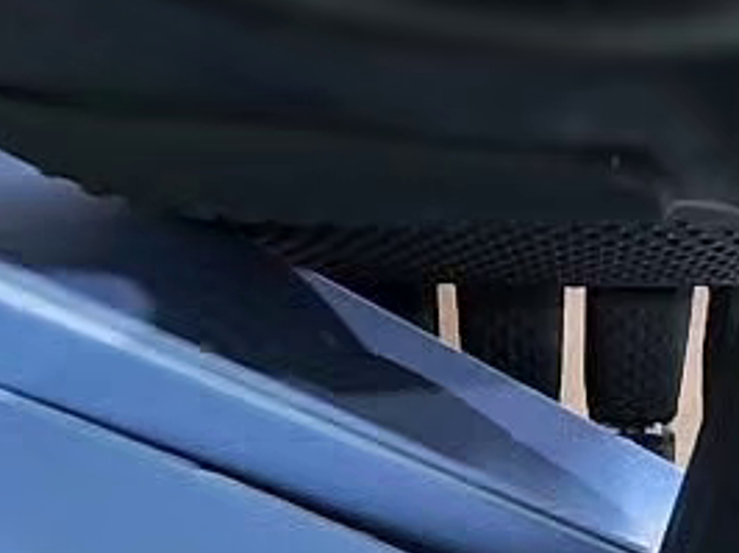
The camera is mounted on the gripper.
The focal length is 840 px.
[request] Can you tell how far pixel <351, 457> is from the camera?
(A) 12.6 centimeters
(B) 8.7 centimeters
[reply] (B) 8.7 centimeters
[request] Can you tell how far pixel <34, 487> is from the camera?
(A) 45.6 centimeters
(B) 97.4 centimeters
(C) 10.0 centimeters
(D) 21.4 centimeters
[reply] (C) 10.0 centimeters
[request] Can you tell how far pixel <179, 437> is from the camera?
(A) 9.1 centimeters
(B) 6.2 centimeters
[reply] (A) 9.1 centimeters
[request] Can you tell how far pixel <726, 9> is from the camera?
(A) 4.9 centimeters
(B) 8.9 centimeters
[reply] (A) 4.9 centimeters
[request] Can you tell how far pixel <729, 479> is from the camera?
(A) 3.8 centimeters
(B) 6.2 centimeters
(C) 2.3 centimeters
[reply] (B) 6.2 centimeters
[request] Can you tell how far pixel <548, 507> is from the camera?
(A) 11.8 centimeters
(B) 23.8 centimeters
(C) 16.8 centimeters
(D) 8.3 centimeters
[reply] (D) 8.3 centimeters
